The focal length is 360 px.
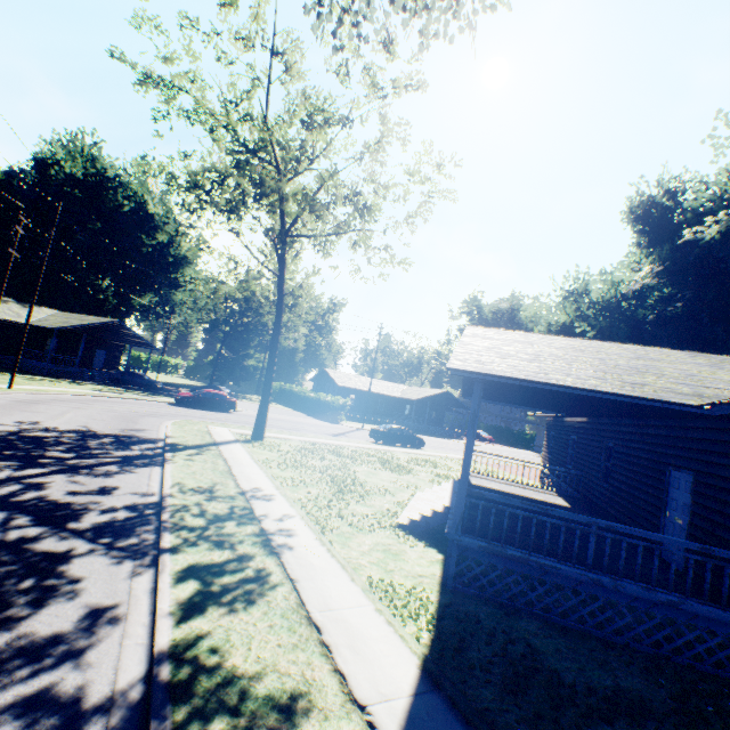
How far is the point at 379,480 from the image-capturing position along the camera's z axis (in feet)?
53.4

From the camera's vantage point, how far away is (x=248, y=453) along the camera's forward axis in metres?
16.4

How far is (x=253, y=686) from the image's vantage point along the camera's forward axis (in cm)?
415

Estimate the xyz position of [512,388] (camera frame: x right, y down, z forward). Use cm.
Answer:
(387, 61, 957)

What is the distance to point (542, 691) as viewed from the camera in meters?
5.07

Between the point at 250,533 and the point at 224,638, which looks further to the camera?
the point at 250,533

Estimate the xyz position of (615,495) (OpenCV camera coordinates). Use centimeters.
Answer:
(842, 439, 1227)

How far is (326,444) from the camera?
78.6ft

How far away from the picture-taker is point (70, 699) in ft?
12.2

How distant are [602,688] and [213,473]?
36.0 ft

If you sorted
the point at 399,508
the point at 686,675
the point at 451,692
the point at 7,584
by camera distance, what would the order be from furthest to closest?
1. the point at 399,508
2. the point at 686,675
3. the point at 7,584
4. the point at 451,692

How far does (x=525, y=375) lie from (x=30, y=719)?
808 centimetres

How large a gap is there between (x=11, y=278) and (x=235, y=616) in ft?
184

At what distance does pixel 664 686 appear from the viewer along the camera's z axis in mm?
5695

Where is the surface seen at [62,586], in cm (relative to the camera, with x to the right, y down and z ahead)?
(-447, 327, 538)

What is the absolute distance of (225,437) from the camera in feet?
63.1

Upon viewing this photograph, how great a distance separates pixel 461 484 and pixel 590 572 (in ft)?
9.04

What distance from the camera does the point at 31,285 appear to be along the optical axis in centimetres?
4669

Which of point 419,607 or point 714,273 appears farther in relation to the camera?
point 714,273

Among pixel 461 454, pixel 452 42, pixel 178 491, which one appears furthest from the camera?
pixel 461 454

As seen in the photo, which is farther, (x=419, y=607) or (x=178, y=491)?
(x=178, y=491)

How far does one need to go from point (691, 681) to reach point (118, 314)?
69638 mm

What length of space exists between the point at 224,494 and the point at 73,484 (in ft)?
12.0
